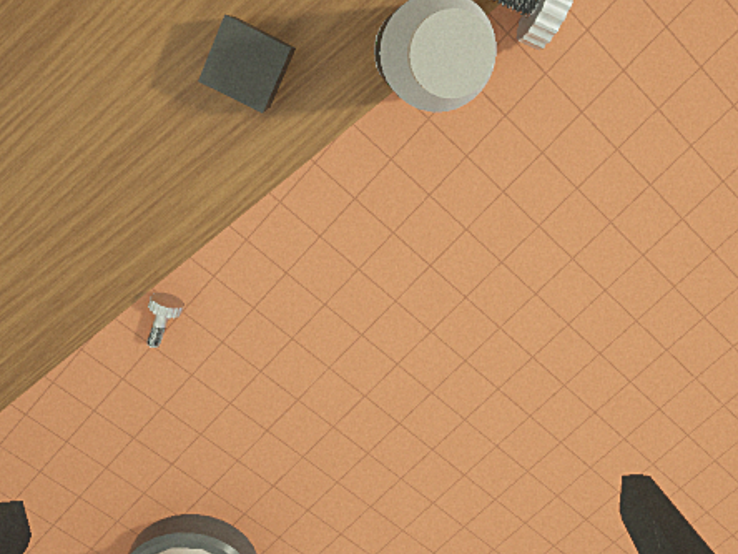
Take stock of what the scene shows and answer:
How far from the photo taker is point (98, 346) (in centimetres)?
39.5

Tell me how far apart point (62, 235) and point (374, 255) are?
0.18 m

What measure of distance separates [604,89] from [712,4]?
68 mm

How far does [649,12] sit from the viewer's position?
340 millimetres

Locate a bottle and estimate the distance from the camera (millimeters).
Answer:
[436,50], 228 millimeters

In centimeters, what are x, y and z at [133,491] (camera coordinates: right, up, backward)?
(-15.4, -14.0, -43.0)

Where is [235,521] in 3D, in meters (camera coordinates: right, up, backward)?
(-0.090, -0.164, -0.440)

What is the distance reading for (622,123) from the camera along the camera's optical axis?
14.12 inches

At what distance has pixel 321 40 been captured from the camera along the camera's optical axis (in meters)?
0.34

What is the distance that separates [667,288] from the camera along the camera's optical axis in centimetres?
39.2

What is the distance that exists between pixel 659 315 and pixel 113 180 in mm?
329

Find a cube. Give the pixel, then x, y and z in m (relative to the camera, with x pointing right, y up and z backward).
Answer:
[246,64], at (-0.058, 0.101, -0.310)

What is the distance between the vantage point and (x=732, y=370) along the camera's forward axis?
0.41 metres

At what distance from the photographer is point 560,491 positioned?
0.44 metres

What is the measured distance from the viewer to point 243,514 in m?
0.44
